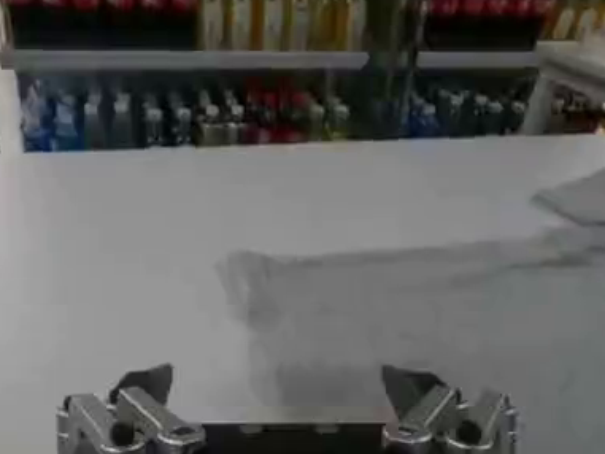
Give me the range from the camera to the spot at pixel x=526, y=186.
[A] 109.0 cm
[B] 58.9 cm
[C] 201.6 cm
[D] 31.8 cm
[B] 58.9 cm
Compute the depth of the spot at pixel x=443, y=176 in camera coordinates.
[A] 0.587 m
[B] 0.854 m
[A] 0.587 m
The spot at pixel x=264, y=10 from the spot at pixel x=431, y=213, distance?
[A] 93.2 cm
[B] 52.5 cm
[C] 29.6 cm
[A] 93.2 cm
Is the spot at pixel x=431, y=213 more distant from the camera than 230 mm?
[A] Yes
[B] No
[A] Yes
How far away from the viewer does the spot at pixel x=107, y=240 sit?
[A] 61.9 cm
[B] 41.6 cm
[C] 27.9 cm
[B] 41.6 cm
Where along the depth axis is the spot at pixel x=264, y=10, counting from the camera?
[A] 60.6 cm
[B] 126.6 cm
[B] 126.6 cm
